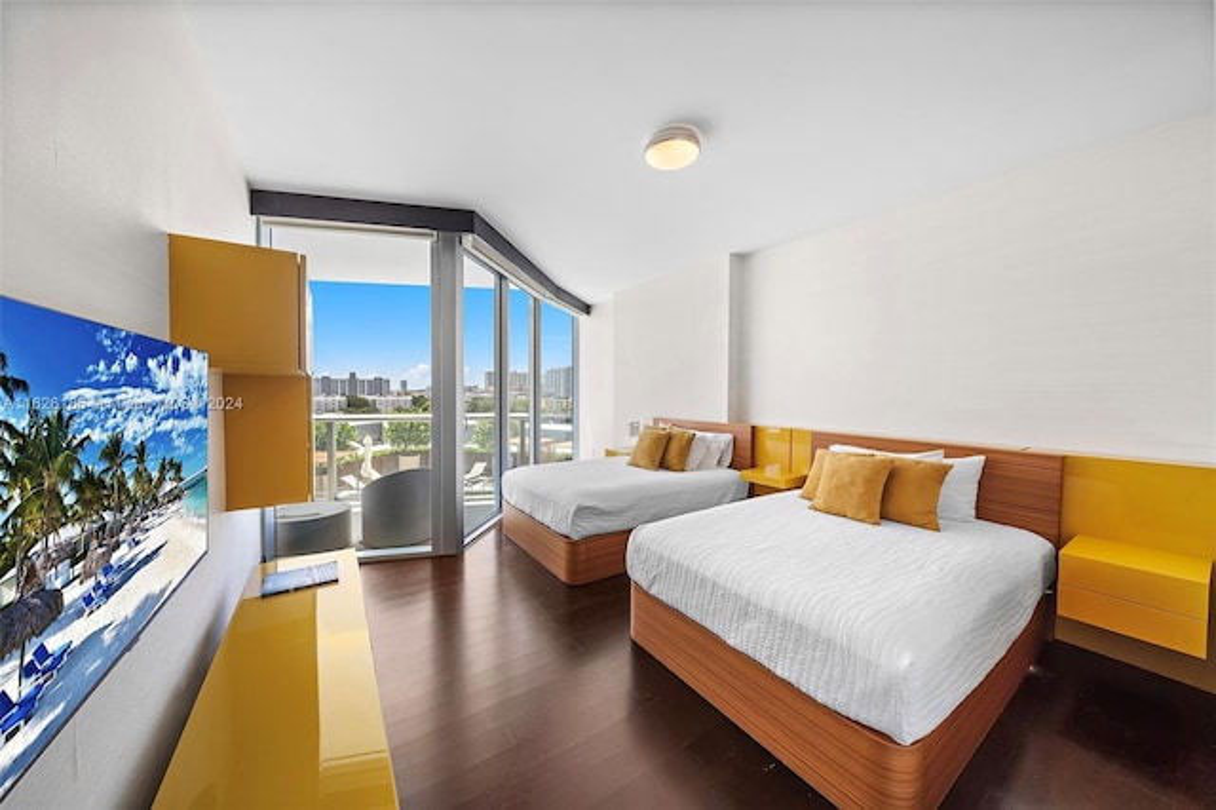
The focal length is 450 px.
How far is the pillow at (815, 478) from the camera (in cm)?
290.0
